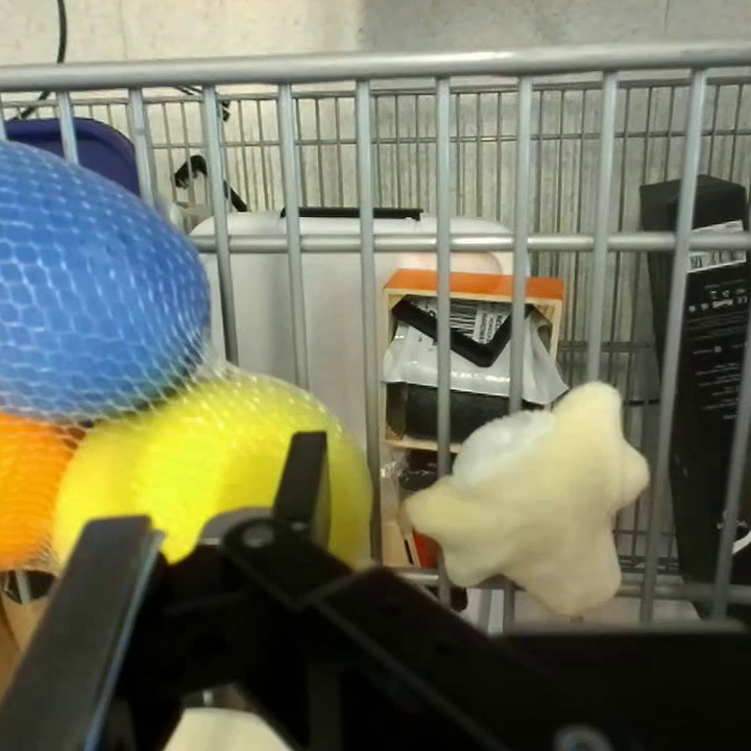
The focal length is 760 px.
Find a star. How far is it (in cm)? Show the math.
Pixel: (549, 511)
Edges: (442, 556), (648, 473)
Size in pixels = √((648 − 442)² + (556 − 473)²) = 222 px
True size ≈ 5.8 cm
Distance from the camera = focal length × true size / size in pixels = 760 × 5.8 / 222 = 19.9 cm
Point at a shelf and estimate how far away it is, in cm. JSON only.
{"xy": [465, 67], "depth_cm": 18.5}
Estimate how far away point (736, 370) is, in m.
0.655
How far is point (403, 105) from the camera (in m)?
0.846
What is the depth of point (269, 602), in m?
0.102
